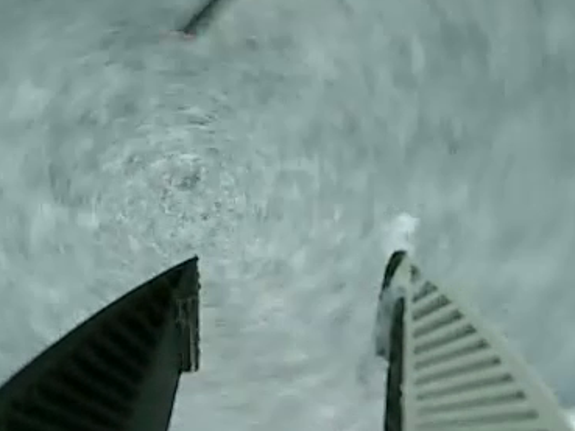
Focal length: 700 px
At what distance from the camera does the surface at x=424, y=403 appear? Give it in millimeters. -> 92mm
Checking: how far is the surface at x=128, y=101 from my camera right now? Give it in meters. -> 0.171m
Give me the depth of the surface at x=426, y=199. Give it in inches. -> 7.4in
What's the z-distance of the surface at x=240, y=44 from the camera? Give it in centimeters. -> 16.6cm
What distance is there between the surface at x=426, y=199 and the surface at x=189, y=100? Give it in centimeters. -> 6.7cm
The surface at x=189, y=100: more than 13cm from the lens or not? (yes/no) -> Yes
